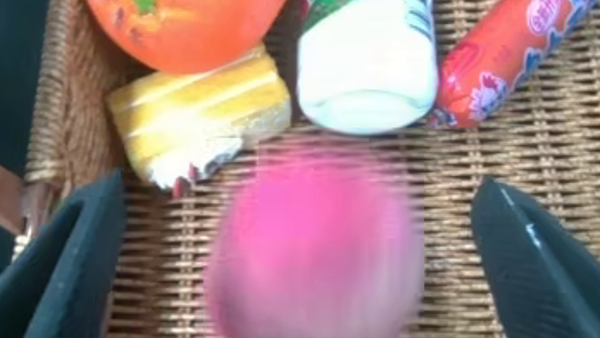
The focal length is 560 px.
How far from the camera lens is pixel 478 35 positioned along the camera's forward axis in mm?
227

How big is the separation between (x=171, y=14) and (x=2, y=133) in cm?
11.8

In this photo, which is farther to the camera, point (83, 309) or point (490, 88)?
point (490, 88)

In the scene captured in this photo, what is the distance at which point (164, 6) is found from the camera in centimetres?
17.6

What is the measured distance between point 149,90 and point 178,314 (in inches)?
3.42

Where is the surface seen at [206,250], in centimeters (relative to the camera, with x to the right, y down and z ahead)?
(-3.8, 3.3, 22.2)

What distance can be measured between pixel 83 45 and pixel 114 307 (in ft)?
0.32

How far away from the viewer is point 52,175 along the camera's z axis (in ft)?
0.54

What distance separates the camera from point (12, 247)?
22.4 cm

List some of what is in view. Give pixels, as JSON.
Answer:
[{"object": "red-pink fruit", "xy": [316, 261]}]

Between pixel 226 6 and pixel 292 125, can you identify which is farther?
pixel 292 125

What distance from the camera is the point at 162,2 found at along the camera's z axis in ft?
0.57

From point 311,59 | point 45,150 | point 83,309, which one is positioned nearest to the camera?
point 83,309

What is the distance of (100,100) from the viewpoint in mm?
203

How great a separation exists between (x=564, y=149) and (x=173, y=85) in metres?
0.16

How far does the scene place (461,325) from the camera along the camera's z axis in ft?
0.69

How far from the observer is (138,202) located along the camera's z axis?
0.23 meters

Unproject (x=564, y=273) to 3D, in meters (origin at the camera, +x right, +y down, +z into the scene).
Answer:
(0.048, 0.019, 0.103)
